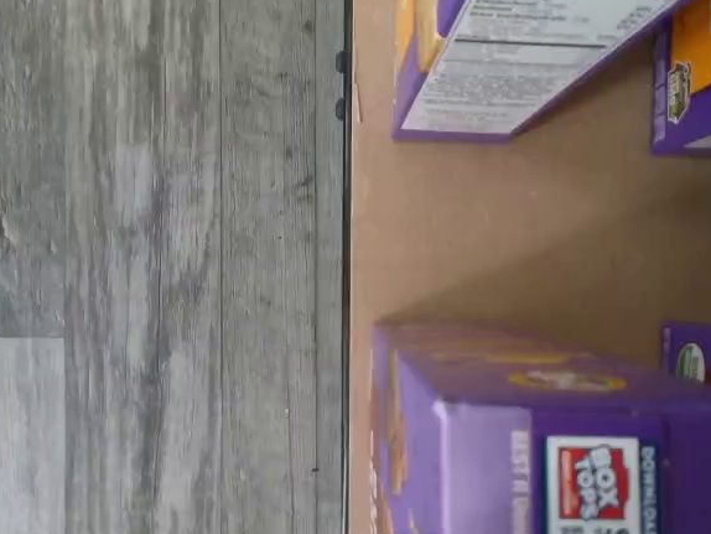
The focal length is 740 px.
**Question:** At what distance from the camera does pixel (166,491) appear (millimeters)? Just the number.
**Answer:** 369

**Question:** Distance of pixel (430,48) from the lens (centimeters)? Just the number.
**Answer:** 19.1

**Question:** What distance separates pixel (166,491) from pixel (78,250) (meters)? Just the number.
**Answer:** 0.126

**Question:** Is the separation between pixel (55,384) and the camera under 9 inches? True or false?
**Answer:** false

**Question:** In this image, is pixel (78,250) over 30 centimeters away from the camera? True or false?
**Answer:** true

